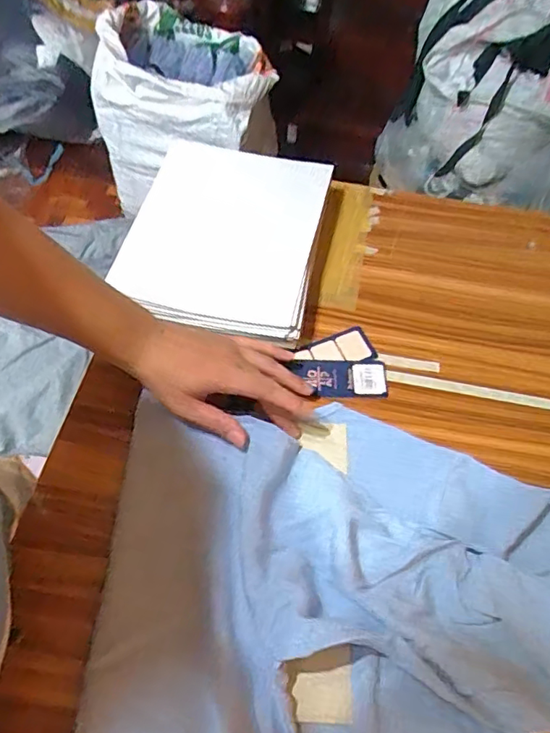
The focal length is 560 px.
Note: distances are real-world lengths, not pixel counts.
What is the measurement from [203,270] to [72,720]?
1305mm

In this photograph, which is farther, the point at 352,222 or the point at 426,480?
the point at 352,222

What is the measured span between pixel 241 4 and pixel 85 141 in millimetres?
711

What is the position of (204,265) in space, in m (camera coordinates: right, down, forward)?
(-0.201, -0.287, 1.583)

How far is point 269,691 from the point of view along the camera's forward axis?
0.408 m

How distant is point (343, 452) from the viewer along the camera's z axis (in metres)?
0.534

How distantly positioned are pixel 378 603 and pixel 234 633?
4.53 inches

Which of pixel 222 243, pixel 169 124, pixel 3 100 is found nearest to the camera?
pixel 169 124

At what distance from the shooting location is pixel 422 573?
455 mm

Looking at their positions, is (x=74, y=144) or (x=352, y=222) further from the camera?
(x=74, y=144)

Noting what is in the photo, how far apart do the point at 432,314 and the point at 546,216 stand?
0.223 m

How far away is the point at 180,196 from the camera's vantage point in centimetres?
143.1

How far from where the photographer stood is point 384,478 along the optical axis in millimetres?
516

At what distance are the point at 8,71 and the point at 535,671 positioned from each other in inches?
78.52

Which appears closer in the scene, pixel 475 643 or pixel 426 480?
pixel 475 643

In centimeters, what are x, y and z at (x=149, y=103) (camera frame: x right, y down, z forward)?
(-27.8, -58.2, 123.6)

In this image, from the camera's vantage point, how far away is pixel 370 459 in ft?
1.739

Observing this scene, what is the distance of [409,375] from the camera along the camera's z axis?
58.7cm

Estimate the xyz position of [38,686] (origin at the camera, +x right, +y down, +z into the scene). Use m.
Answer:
(-0.182, 0.246, 0.425)

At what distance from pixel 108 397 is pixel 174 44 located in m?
1.135

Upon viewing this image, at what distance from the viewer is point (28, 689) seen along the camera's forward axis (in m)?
0.423

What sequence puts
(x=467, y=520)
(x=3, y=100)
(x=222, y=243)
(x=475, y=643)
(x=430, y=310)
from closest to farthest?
(x=475, y=643) < (x=467, y=520) < (x=430, y=310) < (x=222, y=243) < (x=3, y=100)

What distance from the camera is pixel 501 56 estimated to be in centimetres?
125.5
